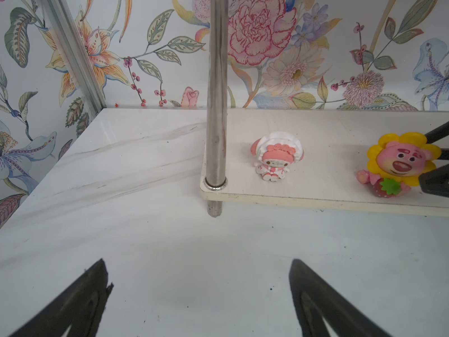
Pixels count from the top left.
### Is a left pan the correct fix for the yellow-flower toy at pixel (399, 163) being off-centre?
no

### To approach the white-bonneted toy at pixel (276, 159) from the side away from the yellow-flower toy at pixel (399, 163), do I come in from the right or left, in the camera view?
left

